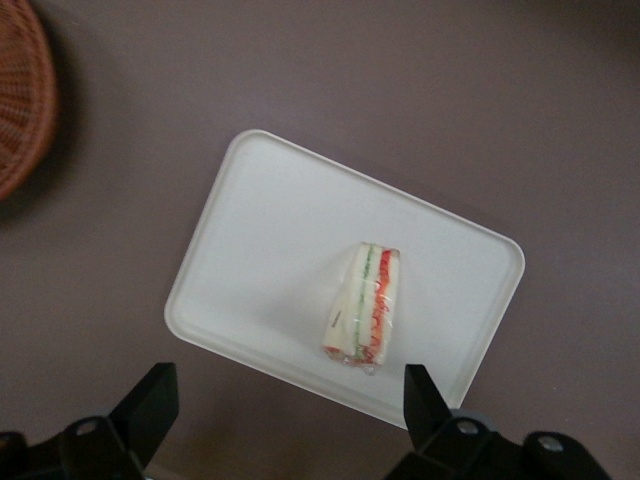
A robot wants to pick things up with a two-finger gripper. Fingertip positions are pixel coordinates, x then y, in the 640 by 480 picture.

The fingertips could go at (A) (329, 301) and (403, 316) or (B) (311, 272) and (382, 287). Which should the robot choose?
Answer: A

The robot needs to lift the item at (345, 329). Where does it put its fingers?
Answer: [[327, 301], [403, 325]]

